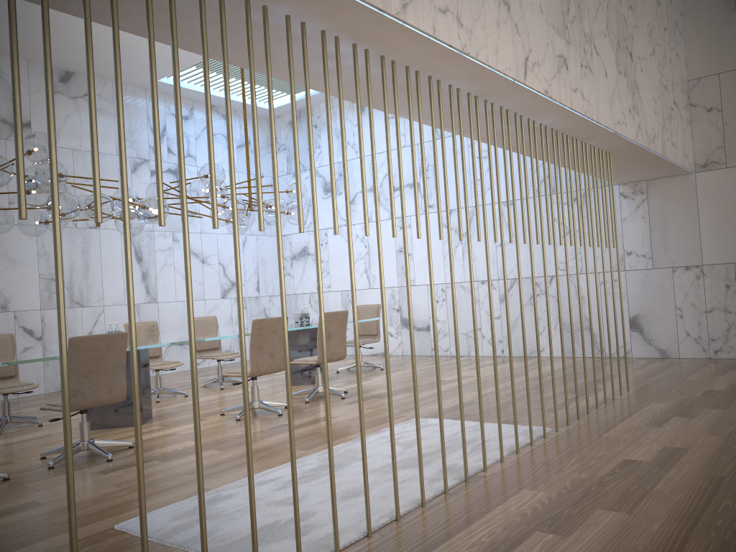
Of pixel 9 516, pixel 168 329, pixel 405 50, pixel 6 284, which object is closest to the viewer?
pixel 405 50

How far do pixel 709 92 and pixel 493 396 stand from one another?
520cm

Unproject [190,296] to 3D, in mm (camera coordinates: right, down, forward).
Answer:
(-656, 76, 2350)

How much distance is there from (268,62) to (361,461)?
2.77 meters

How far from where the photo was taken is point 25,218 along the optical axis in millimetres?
1904

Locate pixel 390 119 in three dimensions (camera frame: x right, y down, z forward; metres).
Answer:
(0.41, -2.85, 11.64)

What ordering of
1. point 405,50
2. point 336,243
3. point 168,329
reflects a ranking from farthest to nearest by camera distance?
point 336,243, point 168,329, point 405,50

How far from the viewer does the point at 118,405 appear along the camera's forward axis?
6.36 metres

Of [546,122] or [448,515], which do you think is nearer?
[448,515]

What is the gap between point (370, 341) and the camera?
9.67 meters

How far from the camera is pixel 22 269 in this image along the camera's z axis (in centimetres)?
933

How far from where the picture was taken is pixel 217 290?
12.1 m

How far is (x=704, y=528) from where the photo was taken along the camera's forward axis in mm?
2917

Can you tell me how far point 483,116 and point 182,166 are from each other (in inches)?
126

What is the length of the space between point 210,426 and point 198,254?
621 cm

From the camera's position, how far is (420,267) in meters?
11.3

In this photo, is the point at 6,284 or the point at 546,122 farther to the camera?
the point at 6,284

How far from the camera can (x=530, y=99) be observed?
463 centimetres

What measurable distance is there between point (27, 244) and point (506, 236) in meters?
7.31

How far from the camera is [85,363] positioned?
16.3 ft

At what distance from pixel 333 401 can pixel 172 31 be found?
526 centimetres

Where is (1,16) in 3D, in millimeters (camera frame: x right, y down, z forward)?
(-4664, -3302, 8101)
